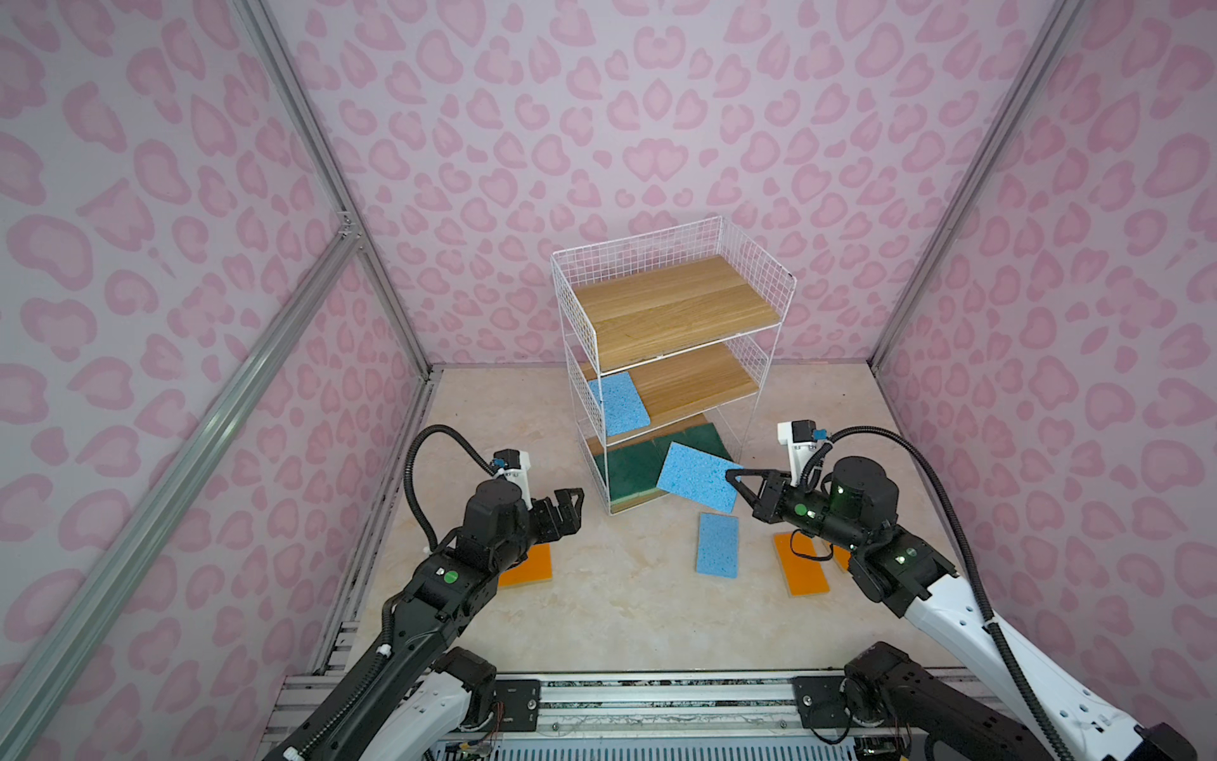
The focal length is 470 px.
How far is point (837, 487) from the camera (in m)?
0.563
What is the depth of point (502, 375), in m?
1.227
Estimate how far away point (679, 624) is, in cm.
83.3
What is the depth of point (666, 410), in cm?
81.4
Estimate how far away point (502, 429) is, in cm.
111.0
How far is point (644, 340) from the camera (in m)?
0.687
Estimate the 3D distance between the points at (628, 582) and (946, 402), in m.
0.778
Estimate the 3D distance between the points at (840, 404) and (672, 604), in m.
0.634
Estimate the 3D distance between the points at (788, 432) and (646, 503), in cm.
39.9
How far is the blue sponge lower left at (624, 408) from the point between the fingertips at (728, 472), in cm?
20.4
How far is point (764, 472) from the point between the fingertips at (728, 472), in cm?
6.6
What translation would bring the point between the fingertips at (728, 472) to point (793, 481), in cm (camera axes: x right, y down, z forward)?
6.9, 0.0, -8.5
